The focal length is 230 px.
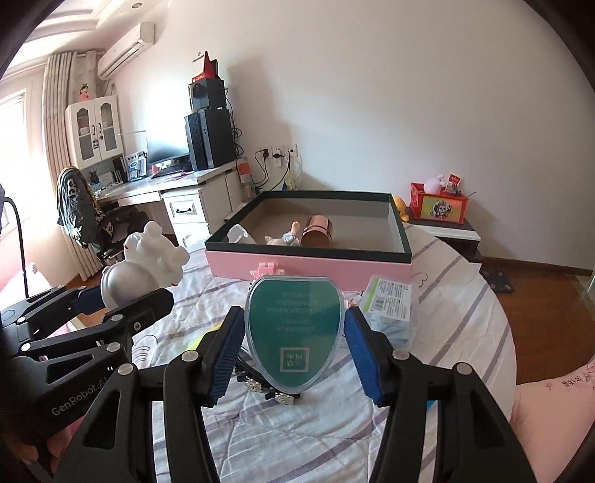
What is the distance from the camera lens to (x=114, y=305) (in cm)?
11.0

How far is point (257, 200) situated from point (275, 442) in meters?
0.430

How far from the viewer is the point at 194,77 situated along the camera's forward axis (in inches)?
39.51

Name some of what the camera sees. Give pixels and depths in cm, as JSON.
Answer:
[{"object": "copper cylinder", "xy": [316, 230], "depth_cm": 33.4}, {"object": "teal plastic case", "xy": [293, 327], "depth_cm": 11.4}, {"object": "pink box", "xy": [309, 266], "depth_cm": 28.2}]

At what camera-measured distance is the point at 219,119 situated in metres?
1.185

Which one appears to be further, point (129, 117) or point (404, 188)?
point (129, 117)

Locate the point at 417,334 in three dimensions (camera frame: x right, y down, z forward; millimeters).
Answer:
(132, 85, 208)

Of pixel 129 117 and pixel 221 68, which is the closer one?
pixel 221 68

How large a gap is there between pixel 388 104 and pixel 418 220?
2.344ft

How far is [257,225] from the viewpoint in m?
0.461

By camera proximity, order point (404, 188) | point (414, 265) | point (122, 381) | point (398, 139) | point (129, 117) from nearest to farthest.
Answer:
point (122, 381), point (414, 265), point (398, 139), point (404, 188), point (129, 117)

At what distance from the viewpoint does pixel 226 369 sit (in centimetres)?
8.0

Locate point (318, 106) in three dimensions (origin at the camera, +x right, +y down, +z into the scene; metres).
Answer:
(0.156, -0.903, 1.181)

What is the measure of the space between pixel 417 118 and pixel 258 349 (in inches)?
58.09

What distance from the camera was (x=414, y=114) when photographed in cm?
103.7

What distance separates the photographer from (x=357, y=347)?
3.60 inches

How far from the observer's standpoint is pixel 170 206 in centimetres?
118.6

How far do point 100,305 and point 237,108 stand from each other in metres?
1.592
